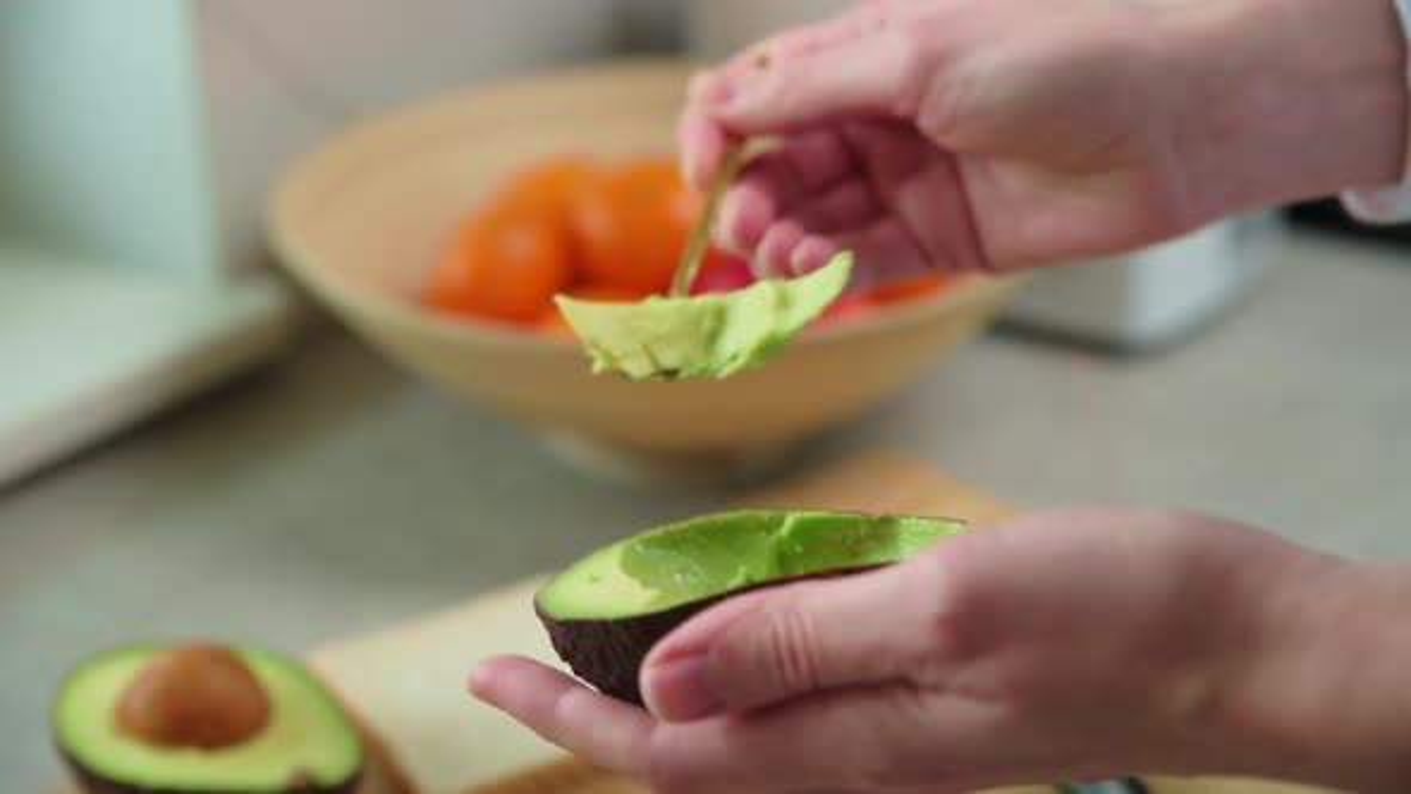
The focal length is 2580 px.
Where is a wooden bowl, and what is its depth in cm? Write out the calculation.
Pixel: (536, 376)
Edges: (285, 175), (881, 398)
Size in the image = √((881 - 285)² + (398 - 175)²) = 636 px
Actual size ≈ 22.7 cm
Distance from the camera = focal length · actual size / size in the image = 2580 · 22.7 / 636 = 92.1 cm
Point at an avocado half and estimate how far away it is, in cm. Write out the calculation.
Pixel: (701, 577)
Edges: (544, 625), (964, 524)
Size in the image = √((964 - 544)² + (625 - 524)²) = 432 px
Actual size ≈ 10.0 cm
Distance from the camera = focal length · actual size / size in the image = 2580 · 10.0 / 432 = 59.7 cm
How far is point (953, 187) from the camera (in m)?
0.785
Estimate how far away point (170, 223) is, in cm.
105.7
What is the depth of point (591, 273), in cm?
97.4
